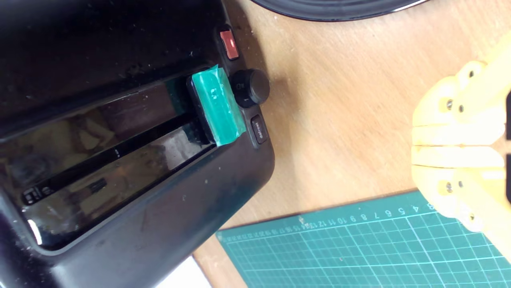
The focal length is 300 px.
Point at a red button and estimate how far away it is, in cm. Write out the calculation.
Pixel: (229, 47)
Edges: (225, 31), (235, 58)
Apparent size = sqrt((235 - 225)**2 + (58 - 31)**2) = 29 px
Physical size ~ 2.8 cm
Depth = focal length * physical size / apparent size = 300 * 2.8 / 29 = 29.0 cm
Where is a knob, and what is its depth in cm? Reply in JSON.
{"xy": [249, 80], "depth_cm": 28.6}
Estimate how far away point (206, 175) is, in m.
0.260
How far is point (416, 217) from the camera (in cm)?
30.5
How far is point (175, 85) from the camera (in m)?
0.245
